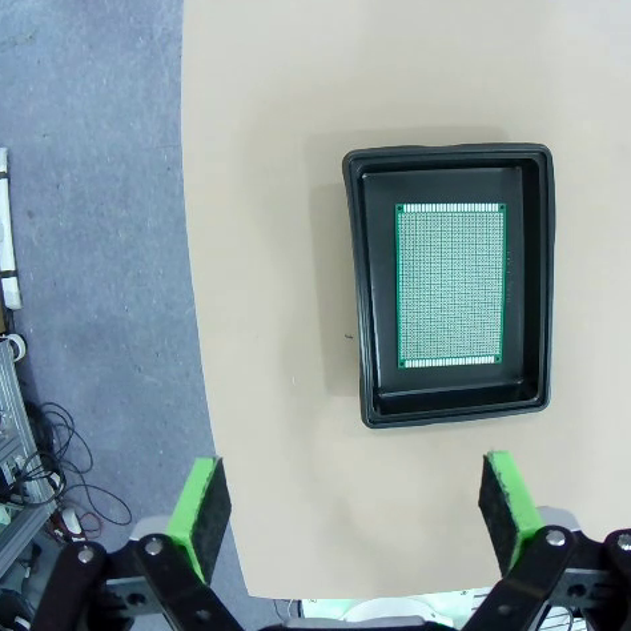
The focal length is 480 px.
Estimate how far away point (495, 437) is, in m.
0.37
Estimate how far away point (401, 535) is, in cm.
39.8
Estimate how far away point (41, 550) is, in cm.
149.3
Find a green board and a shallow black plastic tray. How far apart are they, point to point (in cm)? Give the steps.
Green board: pixel (450, 244), depth ≈ 33.0 cm
Shallow black plastic tray: pixel (494, 172), depth ≈ 31.5 cm
Offset in the image plane ≈ 5.8 cm
Depth offset = 33.0 - 31.5 = 1.5 cm
Total distance = √(offset in the image plane² + depth offset²) = √(5.8² + 1.5²) = 6.0 cm
